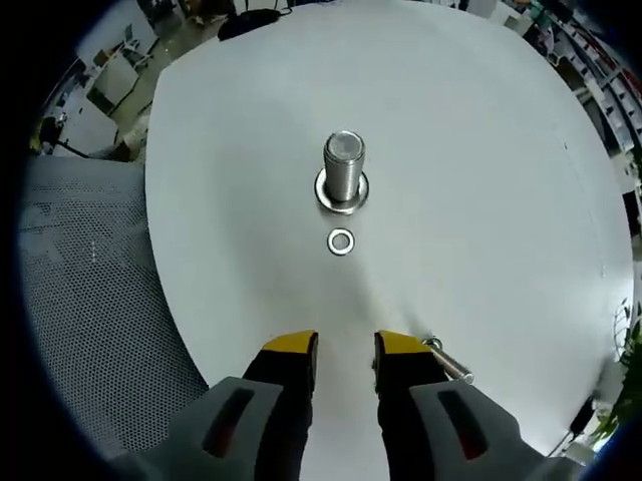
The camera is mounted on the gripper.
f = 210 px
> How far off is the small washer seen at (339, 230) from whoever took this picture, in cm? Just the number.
15
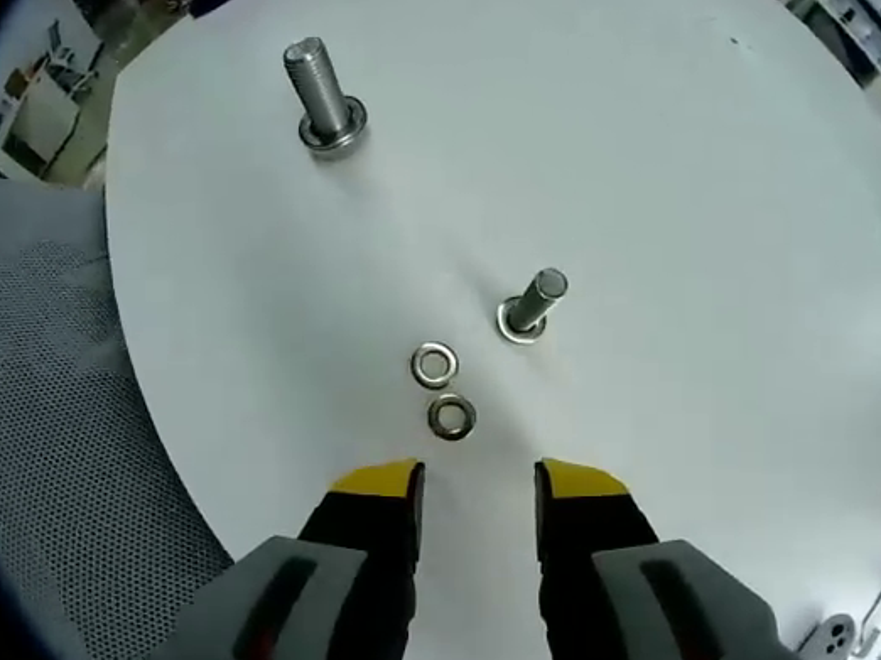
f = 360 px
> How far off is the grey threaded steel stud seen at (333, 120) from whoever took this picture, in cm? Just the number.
15
